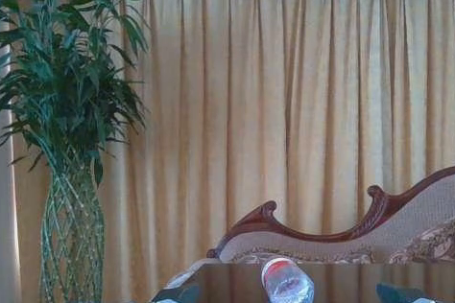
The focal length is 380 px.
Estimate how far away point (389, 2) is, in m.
2.498
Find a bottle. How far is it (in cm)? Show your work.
Pixel: (290, 289)
Edges: (267, 296), (308, 276)
Size in the image = sqrt((308 - 267)^2 + (296 - 276)^2) = 46 px
Physical size: about 6.2 cm
Distance = focal length * physical size / size in the image = 380 * 6.2 / 46 = 51.2 cm
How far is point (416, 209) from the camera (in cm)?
197.0
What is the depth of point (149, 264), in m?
2.576
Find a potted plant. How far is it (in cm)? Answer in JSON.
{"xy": [63, 87], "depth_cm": 178.5}
